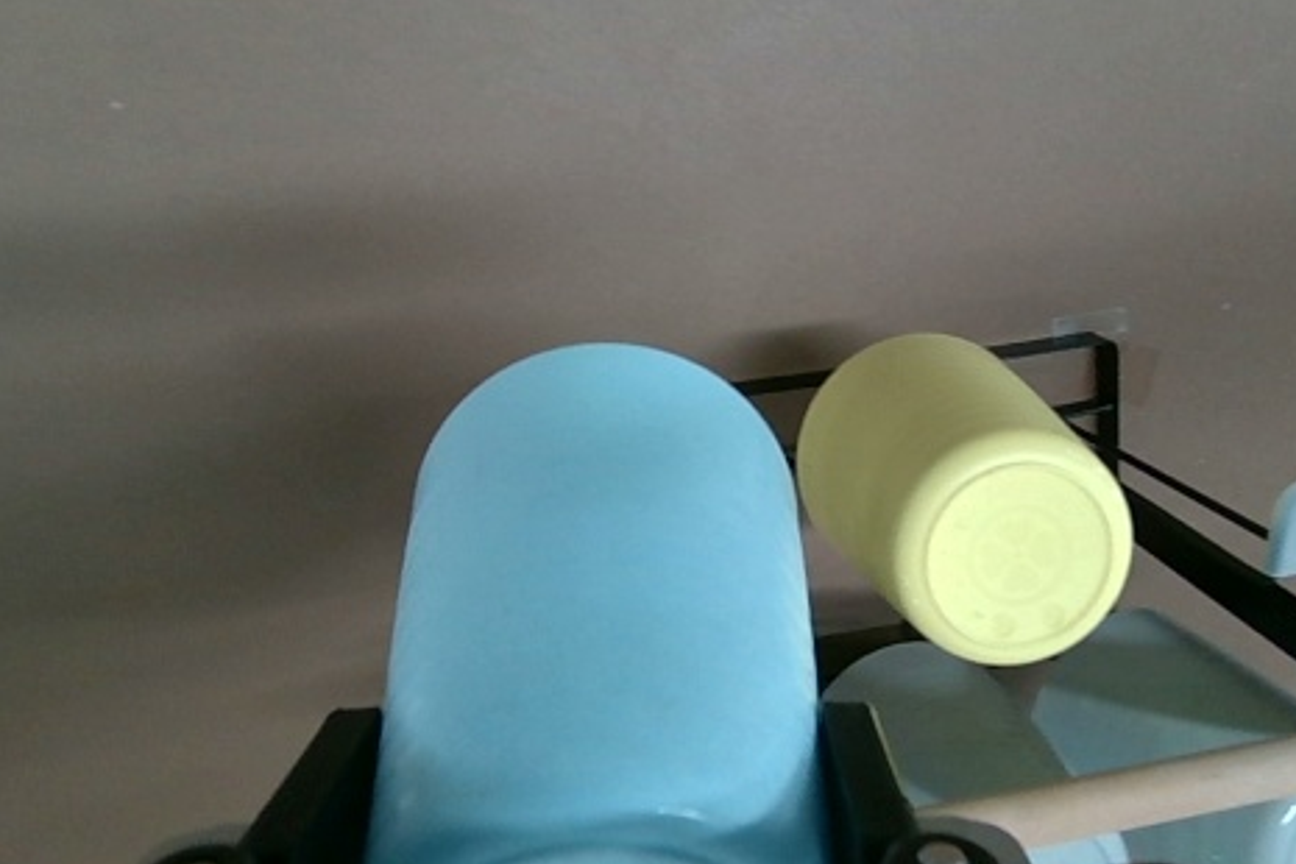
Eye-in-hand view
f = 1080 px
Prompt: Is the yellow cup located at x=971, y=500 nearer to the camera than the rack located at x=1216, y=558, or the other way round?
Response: the yellow cup

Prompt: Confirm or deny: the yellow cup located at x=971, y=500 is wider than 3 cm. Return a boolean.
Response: true

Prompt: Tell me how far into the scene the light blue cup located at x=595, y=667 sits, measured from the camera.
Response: 12.9 cm

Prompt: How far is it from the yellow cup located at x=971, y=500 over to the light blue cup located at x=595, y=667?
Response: 14.5 cm

